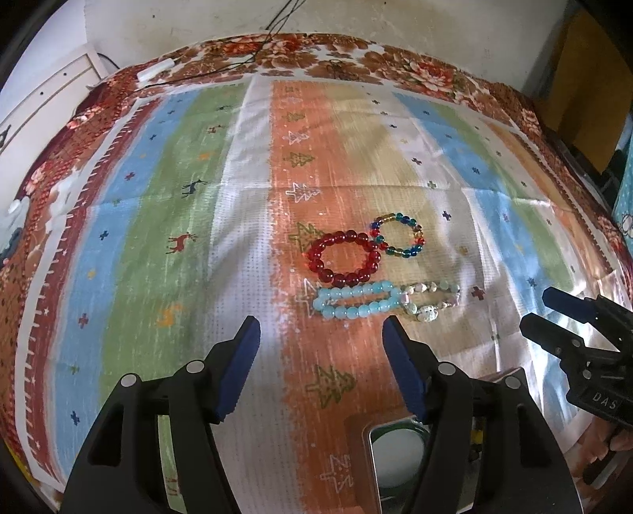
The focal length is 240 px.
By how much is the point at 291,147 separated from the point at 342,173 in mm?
94

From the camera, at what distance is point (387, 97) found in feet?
1.635

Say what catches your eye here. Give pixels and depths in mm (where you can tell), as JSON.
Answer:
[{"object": "striped cloth", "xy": [158, 245], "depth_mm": 226}, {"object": "red bracelet", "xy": [343, 258]}, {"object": "flowered sheet", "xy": [356, 59], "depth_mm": 600}, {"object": "multicolour bracelet", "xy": [398, 236]}, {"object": "light blue bracelet", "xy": [356, 303]}]

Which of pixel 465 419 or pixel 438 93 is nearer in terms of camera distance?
pixel 465 419

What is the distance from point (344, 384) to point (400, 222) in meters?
0.196

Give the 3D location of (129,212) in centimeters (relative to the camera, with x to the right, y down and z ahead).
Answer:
(-25.3, -6.5, 24.5)

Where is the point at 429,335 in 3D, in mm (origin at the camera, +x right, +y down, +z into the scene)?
(108, 73, 215)

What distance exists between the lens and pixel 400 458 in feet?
0.484

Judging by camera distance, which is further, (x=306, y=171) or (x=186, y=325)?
(x=306, y=171)

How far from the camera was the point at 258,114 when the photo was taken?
38.3 cm

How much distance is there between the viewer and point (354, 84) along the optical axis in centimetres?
52.2

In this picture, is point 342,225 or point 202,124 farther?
point 202,124

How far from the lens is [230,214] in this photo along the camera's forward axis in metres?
0.259

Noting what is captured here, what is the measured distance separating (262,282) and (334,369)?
102 mm

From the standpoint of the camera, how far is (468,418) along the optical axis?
4.9 centimetres

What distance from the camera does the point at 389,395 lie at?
0.183m

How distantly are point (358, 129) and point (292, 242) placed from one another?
0.893 feet

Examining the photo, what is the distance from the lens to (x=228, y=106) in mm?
395
